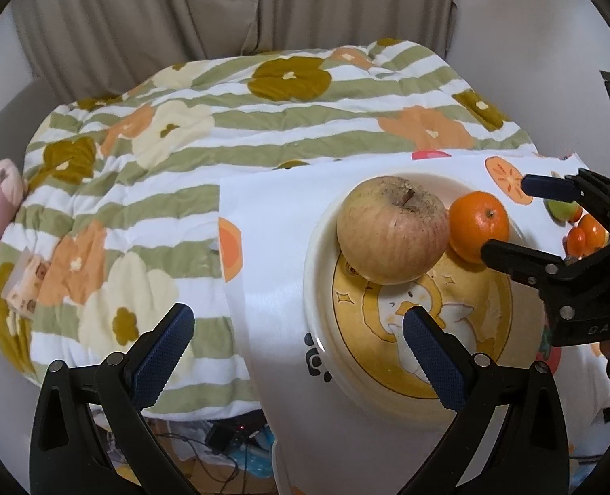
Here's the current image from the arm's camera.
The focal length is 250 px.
I need the actual distance from pixel [256, 340] to pixel [438, 66], not the on-screen one. Answer in millimeters. 1121 millimetres
what is distance of pixel [204, 370] to the camera
Answer in millimeters. 370 millimetres
Can you tell if pixel [358, 439] is closer to the camera than pixel [438, 66]? Reply YES or NO. YES
